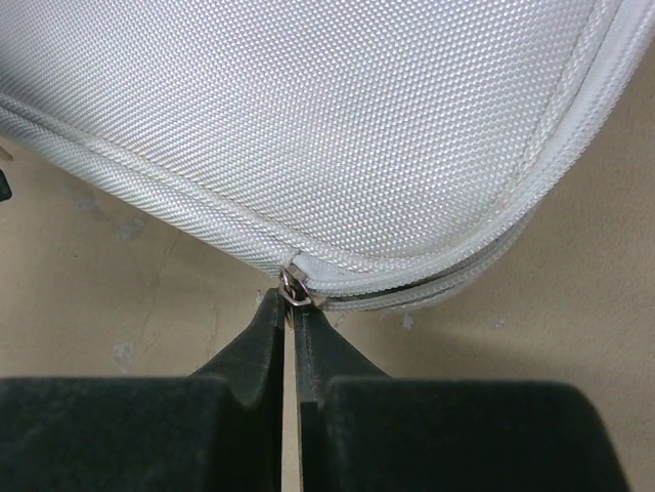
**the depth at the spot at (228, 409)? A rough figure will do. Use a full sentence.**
In camera coordinates, the spot at (228, 409) has a depth of 4 cm.

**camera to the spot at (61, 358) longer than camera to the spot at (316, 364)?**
yes

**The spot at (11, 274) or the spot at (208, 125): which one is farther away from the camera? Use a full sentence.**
Ranking the spot at (11, 274) and the spot at (208, 125) by depth, the farther comes out as the spot at (11, 274).

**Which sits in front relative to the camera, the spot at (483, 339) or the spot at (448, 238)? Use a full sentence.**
The nearer to the camera, of the spot at (483, 339) and the spot at (448, 238), is the spot at (448, 238).

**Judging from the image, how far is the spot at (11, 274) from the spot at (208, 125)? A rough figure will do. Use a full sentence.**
A string stretched from the spot at (11, 274) to the spot at (208, 125) would measure 21 cm.

